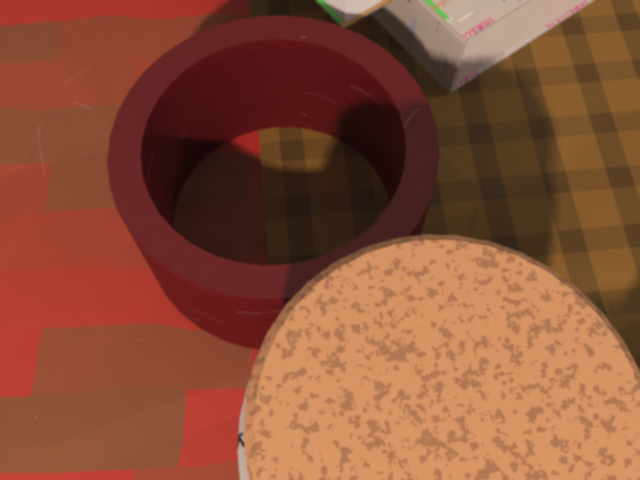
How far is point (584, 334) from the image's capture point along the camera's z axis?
0.122m

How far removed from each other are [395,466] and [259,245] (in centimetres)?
14.2

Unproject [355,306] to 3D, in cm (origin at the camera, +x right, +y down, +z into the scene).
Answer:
(0.6, 1.2, 12.4)

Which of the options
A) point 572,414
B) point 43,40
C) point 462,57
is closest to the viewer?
point 572,414

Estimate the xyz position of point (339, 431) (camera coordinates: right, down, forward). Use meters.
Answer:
(0.003, 0.031, 0.115)

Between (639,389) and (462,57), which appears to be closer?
(639,389)

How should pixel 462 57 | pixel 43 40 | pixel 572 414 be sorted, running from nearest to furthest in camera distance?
1. pixel 572 414
2. pixel 462 57
3. pixel 43 40

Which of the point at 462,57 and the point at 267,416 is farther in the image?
the point at 462,57

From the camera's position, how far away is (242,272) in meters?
0.188

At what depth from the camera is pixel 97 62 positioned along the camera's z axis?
11.06 inches

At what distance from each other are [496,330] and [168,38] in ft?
0.690

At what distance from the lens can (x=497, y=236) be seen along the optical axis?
0.245 m

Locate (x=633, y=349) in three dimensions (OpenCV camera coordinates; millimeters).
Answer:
(100, 35, 228)

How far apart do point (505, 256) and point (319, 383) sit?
0.133ft

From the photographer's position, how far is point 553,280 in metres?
0.126

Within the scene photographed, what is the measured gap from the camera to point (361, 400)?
11.8cm

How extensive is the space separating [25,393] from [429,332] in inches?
6.14

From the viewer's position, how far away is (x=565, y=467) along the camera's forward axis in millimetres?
113

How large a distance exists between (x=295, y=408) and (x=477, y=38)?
0.179 m

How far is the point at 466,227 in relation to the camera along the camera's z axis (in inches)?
9.70

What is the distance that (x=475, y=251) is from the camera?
5.07 inches

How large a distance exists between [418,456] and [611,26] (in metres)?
0.230
